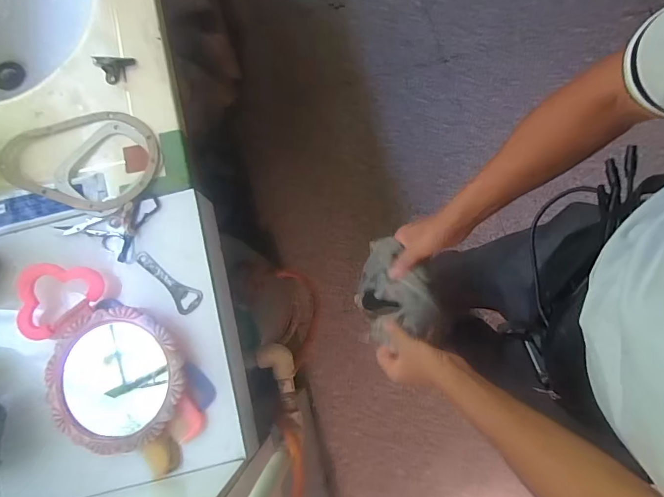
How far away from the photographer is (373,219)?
1.471 meters

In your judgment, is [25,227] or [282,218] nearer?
[25,227]

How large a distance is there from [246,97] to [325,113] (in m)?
0.293

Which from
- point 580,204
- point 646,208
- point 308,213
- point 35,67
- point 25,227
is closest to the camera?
point 646,208

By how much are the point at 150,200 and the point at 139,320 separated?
16.2 centimetres

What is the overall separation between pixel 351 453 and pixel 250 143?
1076mm

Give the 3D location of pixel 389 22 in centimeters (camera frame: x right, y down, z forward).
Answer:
(24.5, -96.0, 168.5)

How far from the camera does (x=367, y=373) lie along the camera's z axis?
126.0cm

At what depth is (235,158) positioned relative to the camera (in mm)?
1346

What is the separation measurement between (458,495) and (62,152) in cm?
131.0

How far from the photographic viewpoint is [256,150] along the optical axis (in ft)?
4.596

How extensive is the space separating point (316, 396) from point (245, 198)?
68.5cm

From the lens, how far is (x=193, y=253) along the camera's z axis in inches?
20.73

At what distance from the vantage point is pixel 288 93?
58.14 inches

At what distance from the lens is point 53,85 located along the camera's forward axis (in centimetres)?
58.4

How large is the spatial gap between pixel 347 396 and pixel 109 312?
2.949 ft

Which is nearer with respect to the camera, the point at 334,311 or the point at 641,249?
the point at 641,249

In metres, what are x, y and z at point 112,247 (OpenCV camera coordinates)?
(-0.293, -0.001, 0.533)

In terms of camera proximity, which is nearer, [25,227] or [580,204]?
[580,204]

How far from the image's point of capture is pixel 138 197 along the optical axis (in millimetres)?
542

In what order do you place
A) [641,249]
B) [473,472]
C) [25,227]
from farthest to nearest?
[473,472] → [25,227] → [641,249]

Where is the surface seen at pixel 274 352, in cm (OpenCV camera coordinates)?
(-9.2, 16.7, 62.8)

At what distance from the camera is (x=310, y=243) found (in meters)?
1.375
